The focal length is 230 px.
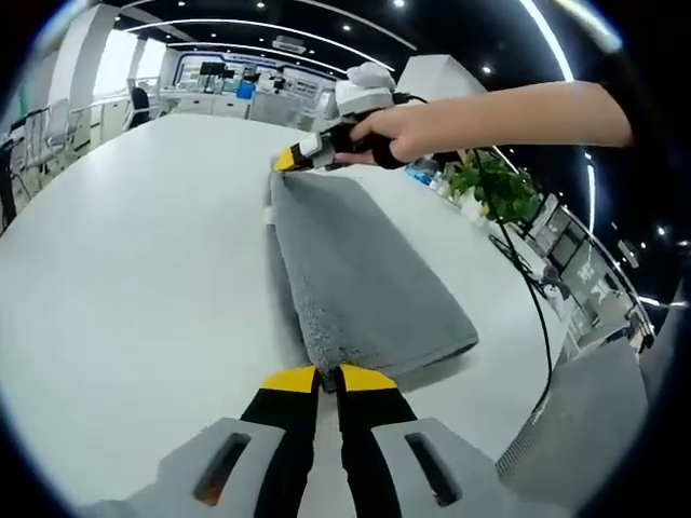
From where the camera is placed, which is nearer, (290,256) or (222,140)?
(290,256)

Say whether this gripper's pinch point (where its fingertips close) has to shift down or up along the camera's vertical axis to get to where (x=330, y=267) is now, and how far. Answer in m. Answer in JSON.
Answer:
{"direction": "up", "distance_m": 0.047}

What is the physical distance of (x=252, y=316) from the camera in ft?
0.496

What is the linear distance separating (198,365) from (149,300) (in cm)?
6.3

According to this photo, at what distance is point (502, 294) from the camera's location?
1.167 ft

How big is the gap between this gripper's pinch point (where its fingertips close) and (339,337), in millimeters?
9

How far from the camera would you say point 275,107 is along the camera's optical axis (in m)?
1.901

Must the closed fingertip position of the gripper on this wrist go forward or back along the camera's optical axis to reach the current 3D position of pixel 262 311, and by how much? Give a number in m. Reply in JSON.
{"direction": "forward", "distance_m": 0.033}

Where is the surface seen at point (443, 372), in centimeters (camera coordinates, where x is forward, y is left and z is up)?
(17.0, -9.3, -9.7)

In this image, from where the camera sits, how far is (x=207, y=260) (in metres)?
0.172

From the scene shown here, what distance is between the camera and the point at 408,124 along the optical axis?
18.9 cm

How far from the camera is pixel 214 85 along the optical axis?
3603 mm

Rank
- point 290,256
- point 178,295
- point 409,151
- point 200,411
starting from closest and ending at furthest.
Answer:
point 200,411
point 178,295
point 290,256
point 409,151

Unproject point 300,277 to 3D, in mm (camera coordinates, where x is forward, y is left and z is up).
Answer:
(164, 27, -11)

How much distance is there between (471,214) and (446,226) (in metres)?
0.369

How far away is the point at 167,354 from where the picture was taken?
0.102 metres

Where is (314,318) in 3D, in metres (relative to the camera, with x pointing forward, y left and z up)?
(0.135, 0.014, -0.034)

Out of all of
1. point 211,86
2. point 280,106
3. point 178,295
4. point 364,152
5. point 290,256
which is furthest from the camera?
point 211,86

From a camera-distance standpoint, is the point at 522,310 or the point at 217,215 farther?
the point at 522,310

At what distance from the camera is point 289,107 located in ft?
6.581

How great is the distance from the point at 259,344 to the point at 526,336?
403 millimetres

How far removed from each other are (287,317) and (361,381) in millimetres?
86

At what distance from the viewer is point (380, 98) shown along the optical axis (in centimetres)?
20.5

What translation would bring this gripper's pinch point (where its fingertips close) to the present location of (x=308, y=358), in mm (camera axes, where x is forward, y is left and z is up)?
(18, 17, -13)

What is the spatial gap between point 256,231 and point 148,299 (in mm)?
132

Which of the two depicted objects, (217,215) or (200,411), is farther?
(217,215)

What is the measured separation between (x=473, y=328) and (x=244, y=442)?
0.668 feet
